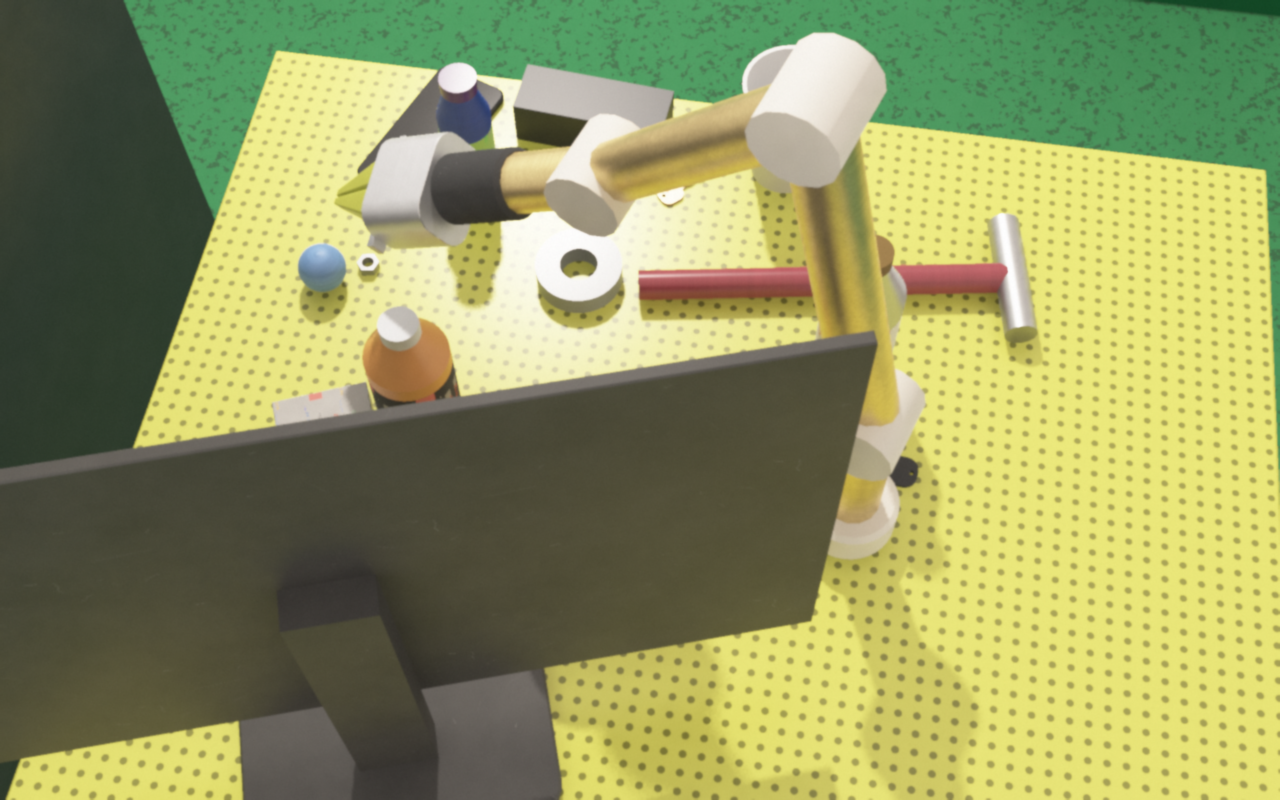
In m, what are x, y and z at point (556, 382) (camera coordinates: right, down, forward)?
(-0.040, -0.008, 0.740)

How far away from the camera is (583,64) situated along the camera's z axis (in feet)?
8.04

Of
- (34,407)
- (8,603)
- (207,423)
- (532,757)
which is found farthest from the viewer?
(34,407)

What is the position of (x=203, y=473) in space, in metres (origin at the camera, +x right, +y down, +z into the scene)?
(-0.207, 0.035, 0.741)

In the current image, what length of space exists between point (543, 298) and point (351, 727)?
42.4 centimetres

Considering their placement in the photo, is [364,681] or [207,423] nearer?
[364,681]

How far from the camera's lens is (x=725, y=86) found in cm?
242.8

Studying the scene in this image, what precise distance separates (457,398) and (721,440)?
14.9 centimetres

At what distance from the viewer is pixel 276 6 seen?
2.52m

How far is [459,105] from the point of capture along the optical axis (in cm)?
123.8

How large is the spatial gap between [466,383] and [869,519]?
1.116 feet

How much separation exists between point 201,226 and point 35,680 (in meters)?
0.84

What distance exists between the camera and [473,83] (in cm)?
122.7

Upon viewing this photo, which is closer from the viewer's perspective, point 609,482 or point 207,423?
point 609,482

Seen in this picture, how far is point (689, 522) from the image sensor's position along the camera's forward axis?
0.89 m

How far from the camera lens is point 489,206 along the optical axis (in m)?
1.06

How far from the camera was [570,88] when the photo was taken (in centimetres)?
134.5
